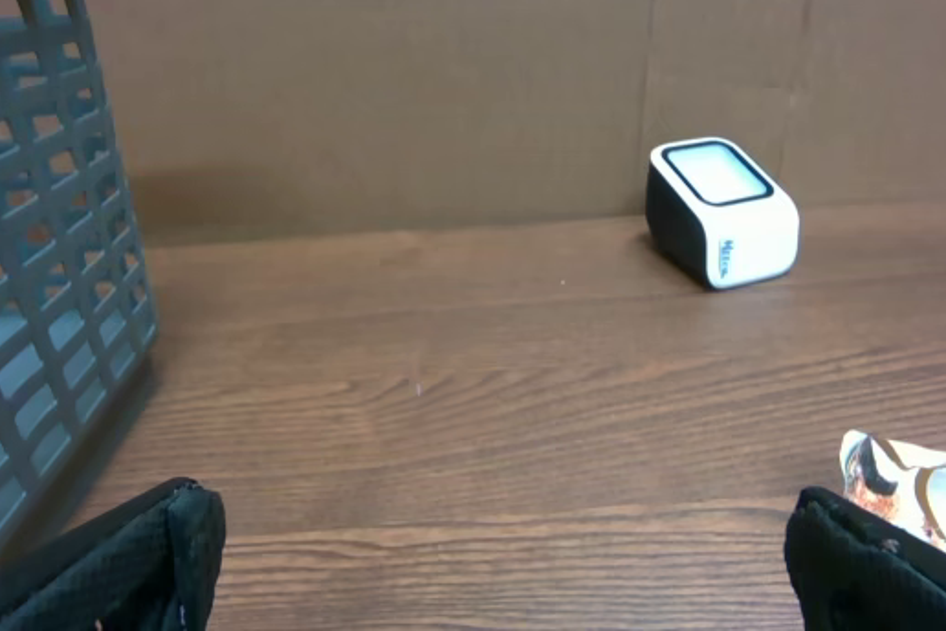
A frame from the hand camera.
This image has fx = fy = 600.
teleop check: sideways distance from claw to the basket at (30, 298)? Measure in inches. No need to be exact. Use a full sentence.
The sideways correction needed to align the end effector with the basket at (30, 298) is 8 in left.

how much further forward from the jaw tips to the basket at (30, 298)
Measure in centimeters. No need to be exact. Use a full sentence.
In the gripper's forward direction, the gap from the tips to the basket at (30, 298) measures 17 cm.

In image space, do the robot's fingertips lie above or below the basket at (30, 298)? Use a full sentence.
The robot's fingertips appear below the basket at (30, 298) in the photo.

